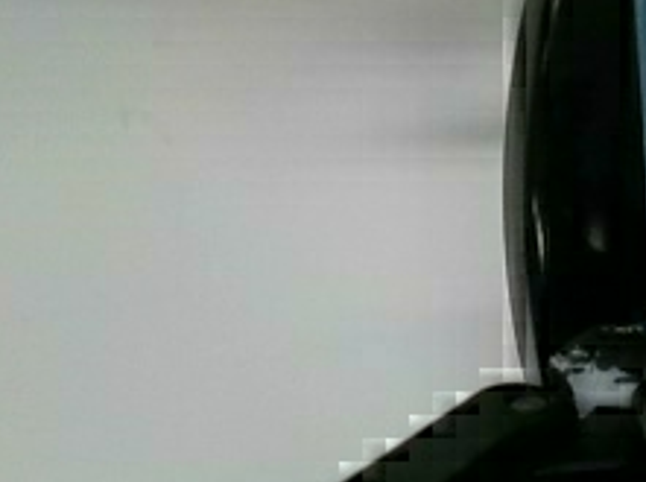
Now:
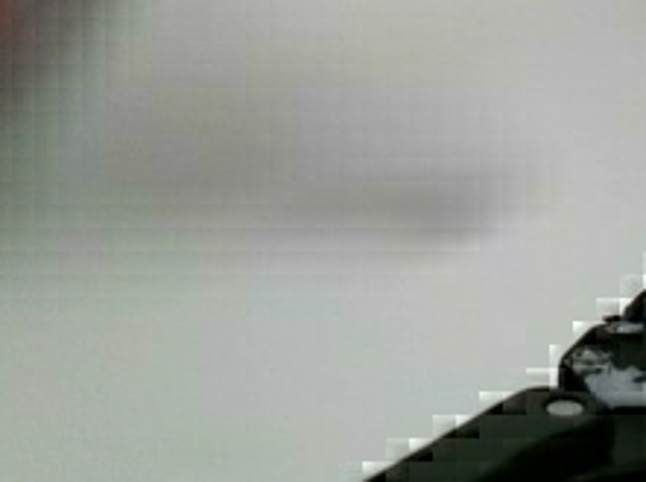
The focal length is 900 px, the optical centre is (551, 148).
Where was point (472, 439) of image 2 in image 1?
on the gripper
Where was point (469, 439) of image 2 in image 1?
on the gripper
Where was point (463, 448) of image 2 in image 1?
on the gripper
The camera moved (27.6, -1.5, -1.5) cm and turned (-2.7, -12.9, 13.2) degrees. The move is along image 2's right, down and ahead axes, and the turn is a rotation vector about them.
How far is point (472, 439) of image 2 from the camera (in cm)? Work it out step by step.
Match in image 1: it moves with the camera, so can't triangulate
Estimated depth: about 10.0 cm
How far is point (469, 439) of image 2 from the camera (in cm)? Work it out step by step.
Match in image 1: it moves with the camera, so can't triangulate
Estimated depth: about 10.0 cm
